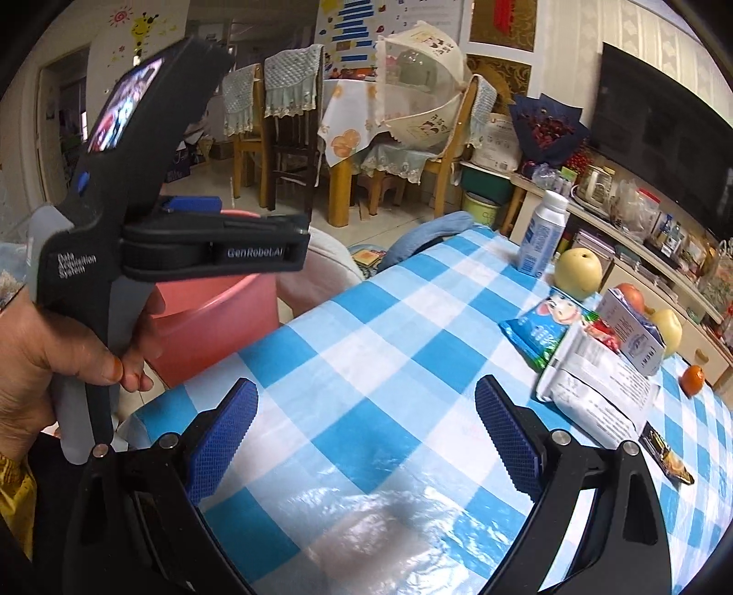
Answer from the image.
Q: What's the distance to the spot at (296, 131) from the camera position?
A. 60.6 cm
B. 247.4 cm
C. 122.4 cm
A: C. 122.4 cm
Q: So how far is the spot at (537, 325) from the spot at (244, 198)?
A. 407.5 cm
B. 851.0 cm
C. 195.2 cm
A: C. 195.2 cm
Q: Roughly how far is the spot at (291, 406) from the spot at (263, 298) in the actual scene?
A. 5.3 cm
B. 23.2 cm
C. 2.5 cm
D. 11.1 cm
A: D. 11.1 cm
